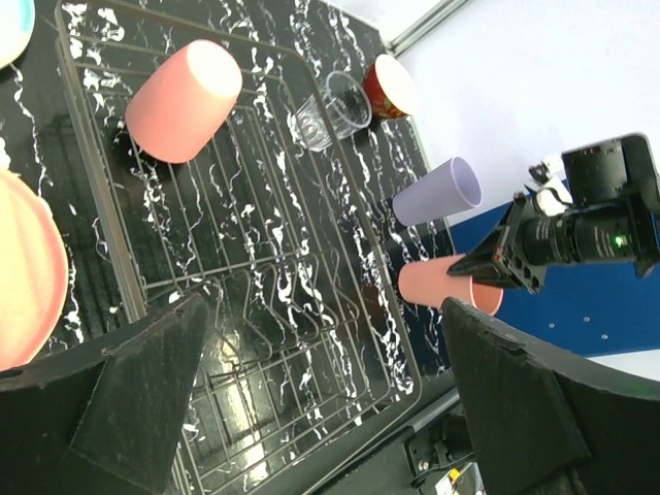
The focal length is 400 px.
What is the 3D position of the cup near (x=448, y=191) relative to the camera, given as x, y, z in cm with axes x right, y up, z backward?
[17.5, 9.0, -60.5]
